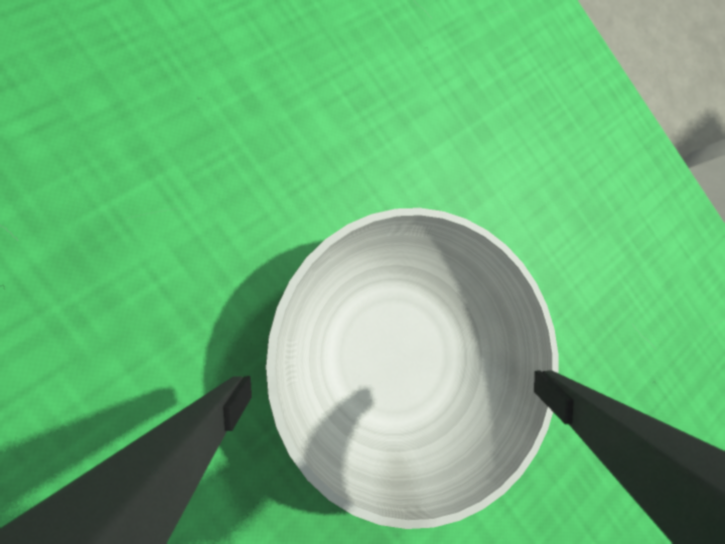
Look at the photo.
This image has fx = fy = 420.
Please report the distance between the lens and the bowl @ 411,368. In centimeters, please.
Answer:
20.3 centimetres
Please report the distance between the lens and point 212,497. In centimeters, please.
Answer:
17.7 centimetres
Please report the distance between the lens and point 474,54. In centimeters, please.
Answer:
24.3 centimetres
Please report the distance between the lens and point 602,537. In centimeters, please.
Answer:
22.2 centimetres
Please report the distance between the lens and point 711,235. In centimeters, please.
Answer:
27.2 centimetres
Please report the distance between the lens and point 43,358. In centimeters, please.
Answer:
16.8 centimetres
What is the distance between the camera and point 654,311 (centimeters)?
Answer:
25.2 centimetres
